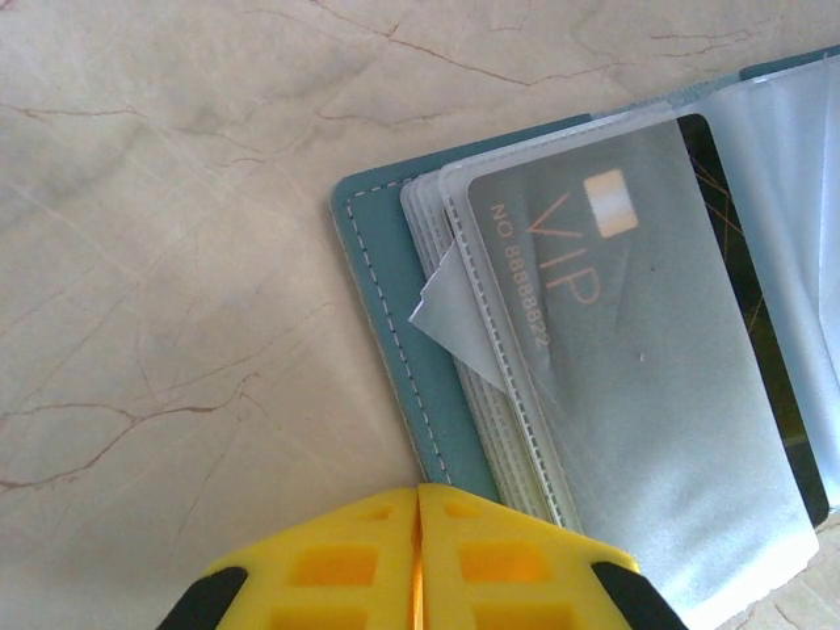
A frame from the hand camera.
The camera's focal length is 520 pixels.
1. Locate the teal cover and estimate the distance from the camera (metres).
x=394, y=328, 0.09 m
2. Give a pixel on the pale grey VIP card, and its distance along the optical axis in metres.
x=617, y=328, 0.09 m
